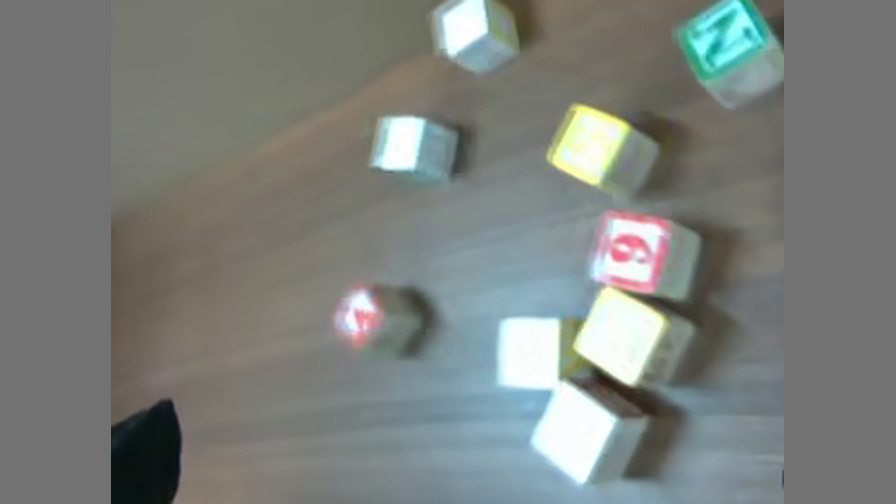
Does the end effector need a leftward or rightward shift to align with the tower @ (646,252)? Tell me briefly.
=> Right!
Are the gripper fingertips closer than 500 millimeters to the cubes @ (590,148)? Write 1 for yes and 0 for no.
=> 1
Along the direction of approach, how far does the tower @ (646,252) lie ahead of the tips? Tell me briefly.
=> Around 149 millimeters forward.
